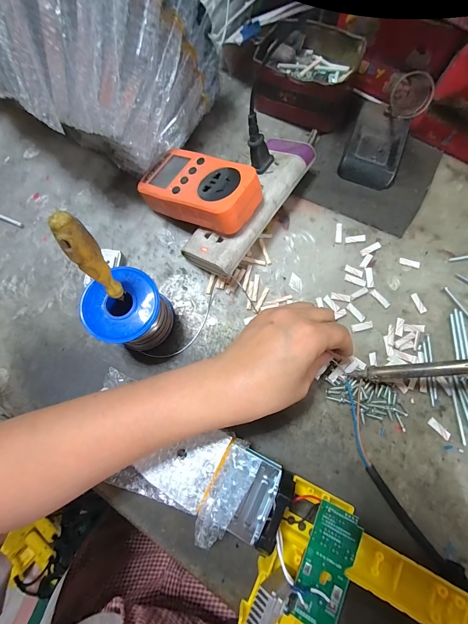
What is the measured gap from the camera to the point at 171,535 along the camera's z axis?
24.3 centimetres

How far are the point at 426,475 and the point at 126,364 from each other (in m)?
0.30

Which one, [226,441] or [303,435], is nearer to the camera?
[226,441]

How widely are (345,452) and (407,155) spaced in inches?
13.71

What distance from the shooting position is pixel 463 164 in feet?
1.11

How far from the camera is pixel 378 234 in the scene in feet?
1.04

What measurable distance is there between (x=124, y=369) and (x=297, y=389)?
17.4cm

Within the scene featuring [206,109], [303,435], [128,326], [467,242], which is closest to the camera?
[128,326]

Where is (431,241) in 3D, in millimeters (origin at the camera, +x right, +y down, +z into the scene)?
(220, -79, 314)

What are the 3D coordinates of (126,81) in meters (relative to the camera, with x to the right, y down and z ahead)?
(-0.096, -0.207, 0.253)

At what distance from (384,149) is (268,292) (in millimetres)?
223

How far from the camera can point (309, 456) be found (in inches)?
10.16

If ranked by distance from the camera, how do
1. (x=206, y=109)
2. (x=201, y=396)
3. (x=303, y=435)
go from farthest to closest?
(x=206, y=109), (x=303, y=435), (x=201, y=396)

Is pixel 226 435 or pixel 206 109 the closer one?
pixel 226 435

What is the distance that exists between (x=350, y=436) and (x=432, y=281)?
185 mm

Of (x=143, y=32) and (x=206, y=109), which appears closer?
(x=143, y=32)

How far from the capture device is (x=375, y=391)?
27.0 centimetres

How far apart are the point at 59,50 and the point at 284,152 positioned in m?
0.21

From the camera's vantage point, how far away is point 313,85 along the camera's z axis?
1.009 ft

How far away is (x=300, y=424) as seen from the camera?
26.6 centimetres

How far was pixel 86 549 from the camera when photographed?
37.5cm

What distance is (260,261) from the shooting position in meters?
0.31

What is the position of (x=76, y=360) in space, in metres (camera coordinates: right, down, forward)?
(-0.159, 0.049, 0.284)
